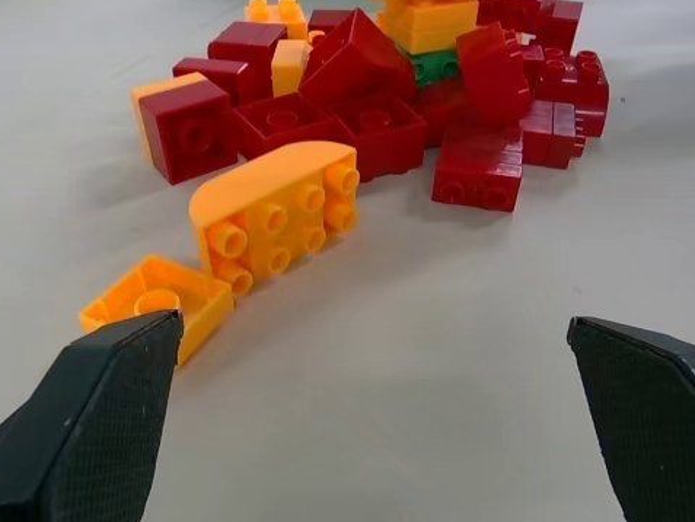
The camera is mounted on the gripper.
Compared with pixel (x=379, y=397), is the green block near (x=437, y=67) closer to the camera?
No
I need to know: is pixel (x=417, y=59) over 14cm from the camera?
Yes
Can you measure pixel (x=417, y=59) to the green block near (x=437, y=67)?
I'd say 1cm.
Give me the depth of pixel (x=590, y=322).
That's 10cm.
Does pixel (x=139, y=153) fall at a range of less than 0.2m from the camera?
No
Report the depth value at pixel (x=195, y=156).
About 23cm.
